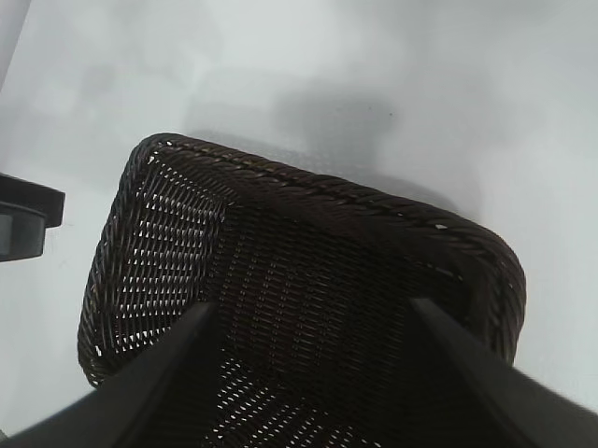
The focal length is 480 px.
depth difference (point (182,104) farther than point (334,80)) - 72 mm
farthest of point (498,49) and point (191,242) - point (191,242)
the pastry seen at (312,305) depth from viewpoint - 357 mm
